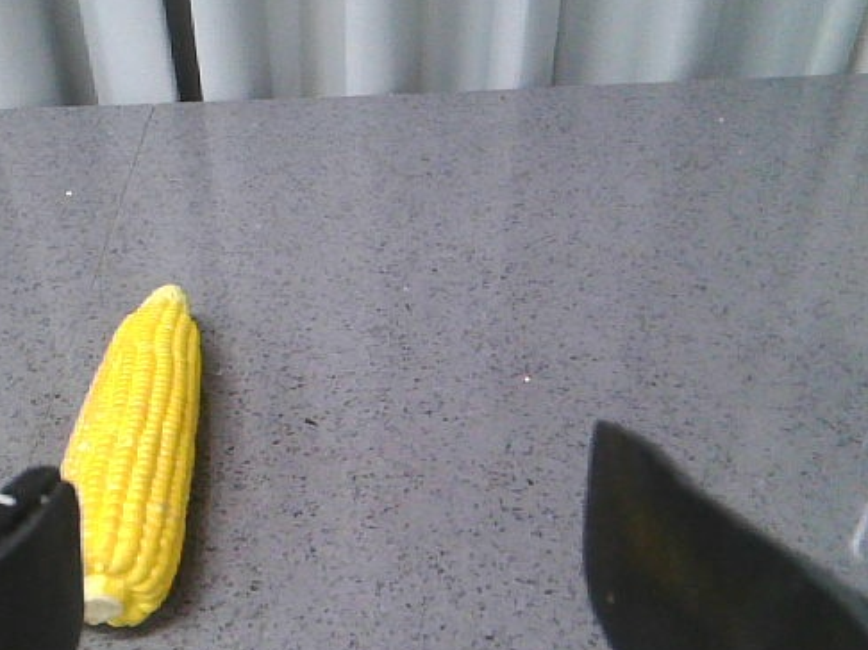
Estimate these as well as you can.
- I'd like to know the width of the glossy corn seen at <131, 456>. [meters] Roughly is fine.
- 0.05 m
